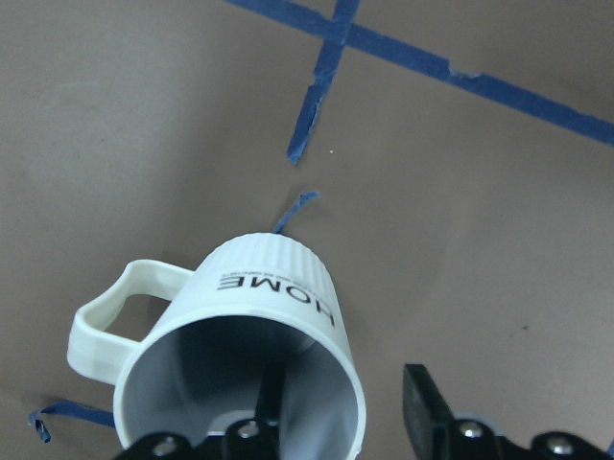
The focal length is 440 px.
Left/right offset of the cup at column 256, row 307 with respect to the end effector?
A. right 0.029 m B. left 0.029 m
B.
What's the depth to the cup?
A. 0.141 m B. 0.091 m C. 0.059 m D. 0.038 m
A.
